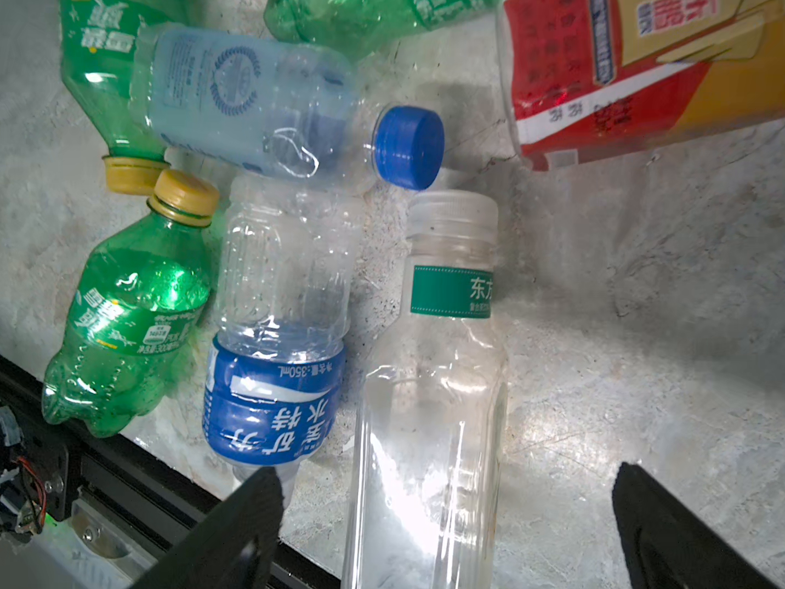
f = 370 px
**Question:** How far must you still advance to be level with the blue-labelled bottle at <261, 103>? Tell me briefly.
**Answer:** 109mm ahead.

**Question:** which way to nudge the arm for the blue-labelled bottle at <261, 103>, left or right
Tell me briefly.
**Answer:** Left for the blue-labelled bottle at <261, 103>.

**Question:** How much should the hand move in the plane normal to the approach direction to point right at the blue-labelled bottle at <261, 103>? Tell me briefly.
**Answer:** Move 75mm left and 78mm up.

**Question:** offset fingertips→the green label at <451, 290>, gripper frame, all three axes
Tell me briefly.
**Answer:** 4mm right, 15mm up and 68mm forward in the hand's frame.

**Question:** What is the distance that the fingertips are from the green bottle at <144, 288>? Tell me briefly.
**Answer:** My estimate: 204mm.

